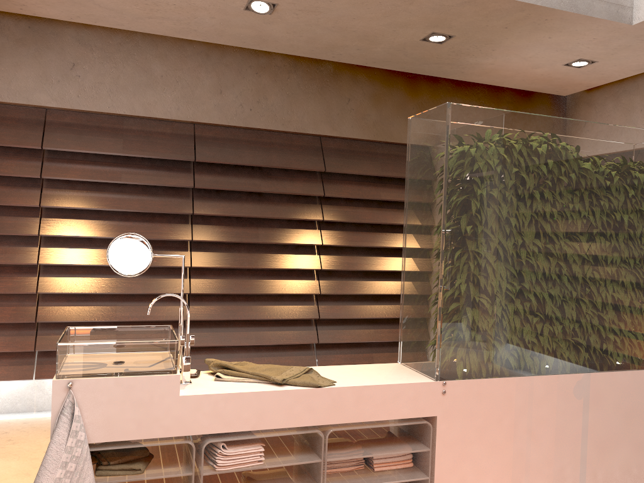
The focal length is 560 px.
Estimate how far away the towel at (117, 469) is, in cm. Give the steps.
Edge pixels: (95, 473), (152, 459)
True size ≈ 22.4 cm
Size in the image = √((152 - 95)² + (473 - 459)²) = 59 px
Depth = focal length · true size / size in the image = 560 · 22.4 / 59 = 212.6 cm
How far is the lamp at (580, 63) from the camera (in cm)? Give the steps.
Edge pixels: (567, 66), (594, 60)
True size ≈ 19.7 cm
Size in the image = √((594 - 567)² + (66 - 60)²) = 28 px
Depth = focal length · true size / size in the image = 560 · 19.7 / 28 = 394.0 cm
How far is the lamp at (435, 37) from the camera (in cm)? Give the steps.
Edge pixels: (421, 40), (453, 36)
True size ≈ 21.0 cm
Size in the image = √((453 - 421)² + (40 - 36)²) = 32 px
Depth = focal length · true size / size in the image = 560 · 21.0 / 32 = 367.5 cm
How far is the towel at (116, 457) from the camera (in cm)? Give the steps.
Edge pixels: (96, 457), (149, 453)
True size ≈ 20.5 cm
Size in the image = √((149 - 96)² + (457 - 453)²) = 53 px
Depth = focal length · true size / size in the image = 560 · 20.5 / 53 = 216.6 cm
